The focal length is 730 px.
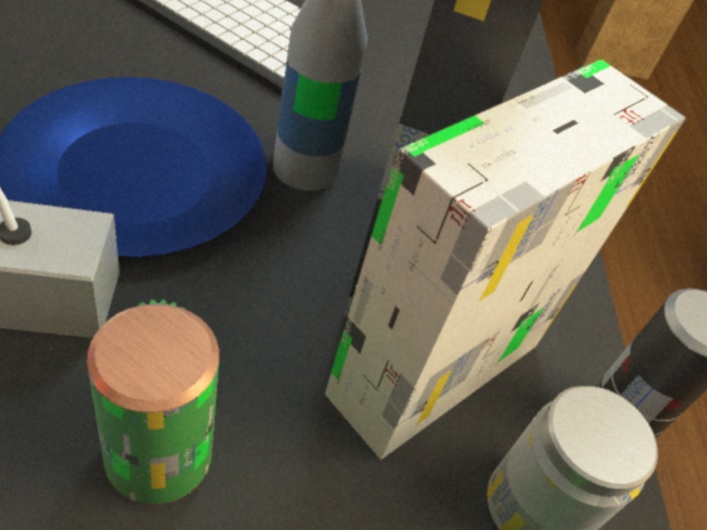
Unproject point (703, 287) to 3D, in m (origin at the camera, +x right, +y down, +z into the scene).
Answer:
(0.860, 0.055, 1.813)

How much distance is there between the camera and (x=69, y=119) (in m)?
0.64

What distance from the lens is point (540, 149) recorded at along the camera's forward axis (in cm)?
36.6

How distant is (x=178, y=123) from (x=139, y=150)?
0.161ft

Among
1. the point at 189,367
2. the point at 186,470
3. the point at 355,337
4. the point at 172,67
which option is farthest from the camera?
the point at 172,67

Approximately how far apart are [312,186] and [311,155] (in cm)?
3.5

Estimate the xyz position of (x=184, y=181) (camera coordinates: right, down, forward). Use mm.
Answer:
(-144, -72, 622)

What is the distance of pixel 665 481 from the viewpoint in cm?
143.5

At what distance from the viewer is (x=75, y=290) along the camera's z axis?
1.540ft

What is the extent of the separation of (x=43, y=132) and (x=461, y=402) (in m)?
0.41

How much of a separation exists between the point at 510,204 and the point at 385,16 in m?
0.59

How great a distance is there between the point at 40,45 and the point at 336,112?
1.085 ft

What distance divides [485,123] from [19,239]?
30.1 centimetres

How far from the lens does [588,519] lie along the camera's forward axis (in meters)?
0.42

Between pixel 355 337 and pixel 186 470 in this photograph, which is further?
pixel 355 337

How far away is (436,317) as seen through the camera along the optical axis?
37.8 cm

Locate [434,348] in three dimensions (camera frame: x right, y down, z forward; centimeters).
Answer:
(4.3, 4.5, 39.4)

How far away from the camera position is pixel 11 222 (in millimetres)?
467

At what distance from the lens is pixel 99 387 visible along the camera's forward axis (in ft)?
1.18

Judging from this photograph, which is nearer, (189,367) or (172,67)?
(189,367)

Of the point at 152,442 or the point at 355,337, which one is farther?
the point at 355,337

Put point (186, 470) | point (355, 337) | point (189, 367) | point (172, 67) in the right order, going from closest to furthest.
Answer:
point (189, 367)
point (186, 470)
point (355, 337)
point (172, 67)

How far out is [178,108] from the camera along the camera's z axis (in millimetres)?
670
